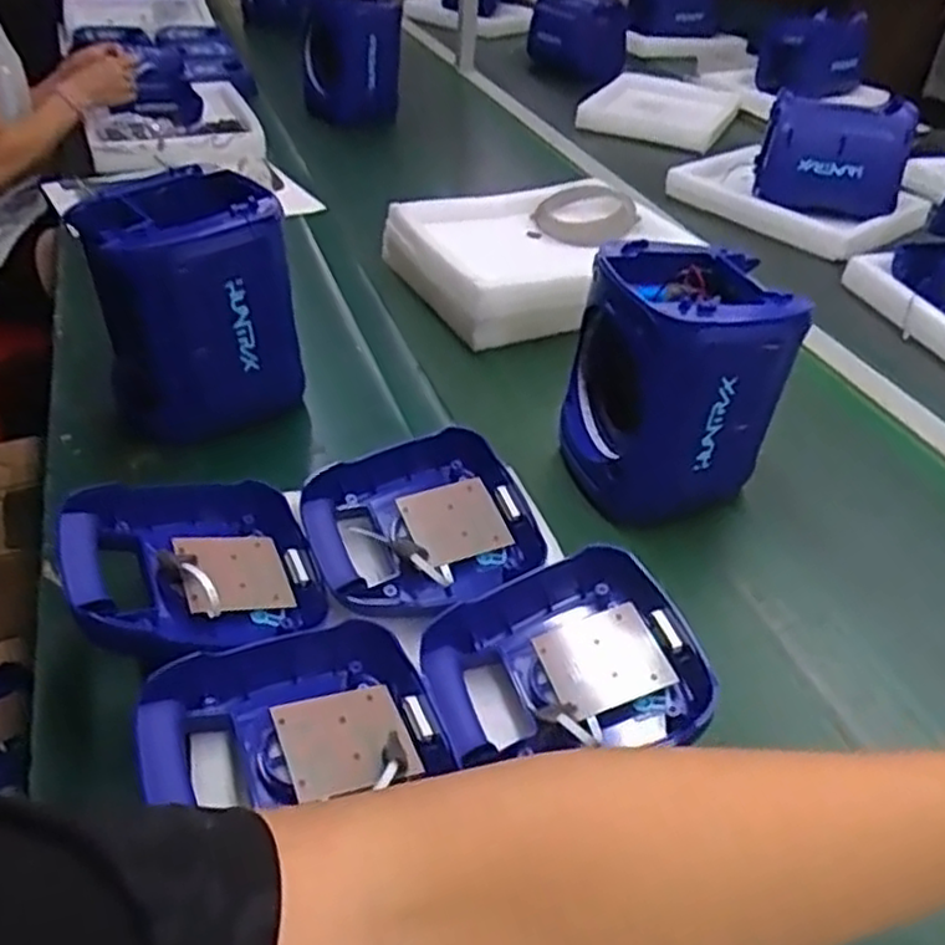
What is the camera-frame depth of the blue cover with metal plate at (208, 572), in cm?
61.2
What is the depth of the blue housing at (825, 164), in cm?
141.7
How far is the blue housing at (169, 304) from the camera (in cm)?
83.2
